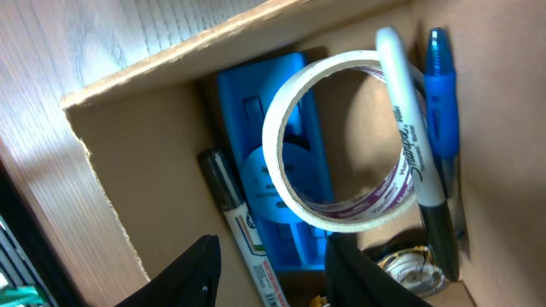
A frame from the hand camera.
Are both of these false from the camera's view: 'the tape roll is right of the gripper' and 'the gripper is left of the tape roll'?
No

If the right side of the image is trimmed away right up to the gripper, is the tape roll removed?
Yes

